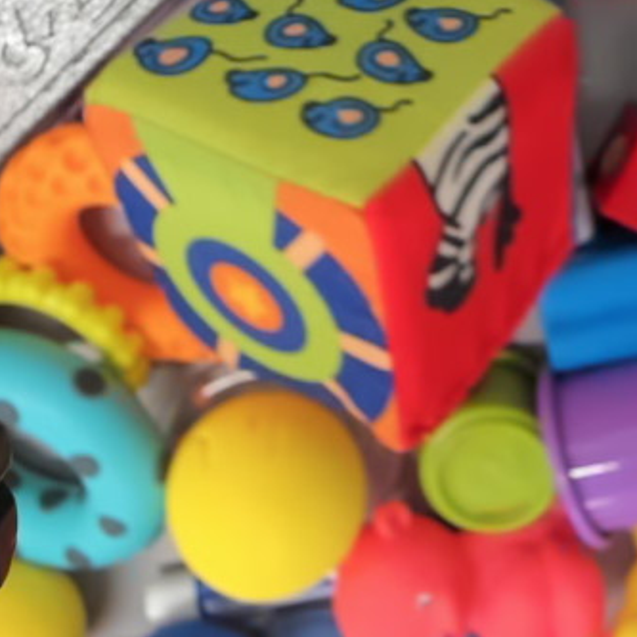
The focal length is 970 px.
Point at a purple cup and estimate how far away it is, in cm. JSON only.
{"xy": [620, 423], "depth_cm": 29.0}
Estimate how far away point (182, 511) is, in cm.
29.1
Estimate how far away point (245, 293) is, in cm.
20.9
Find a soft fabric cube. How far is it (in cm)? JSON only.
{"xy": [337, 146], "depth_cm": 17.9}
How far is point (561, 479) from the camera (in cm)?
29.2
